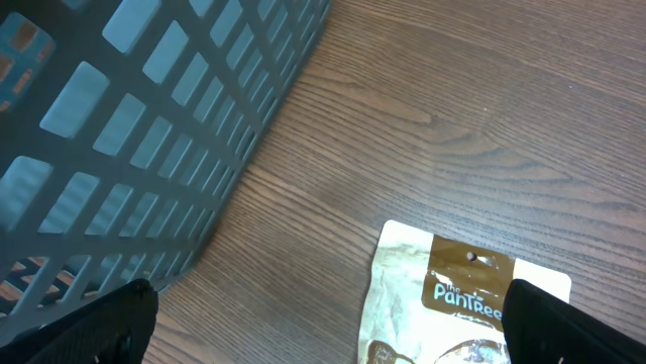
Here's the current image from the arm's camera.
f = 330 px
Question: Splitting the image down the middle and listing items per half, on which half's list, left or right, does the grey basket at pixel x=146, y=82 not appear?
Answer: right

Question: From the camera's view, is it false that the brown-and-cream Pantree snack pouch at pixel x=442, y=278 is to the right of the gripper?
Answer: no

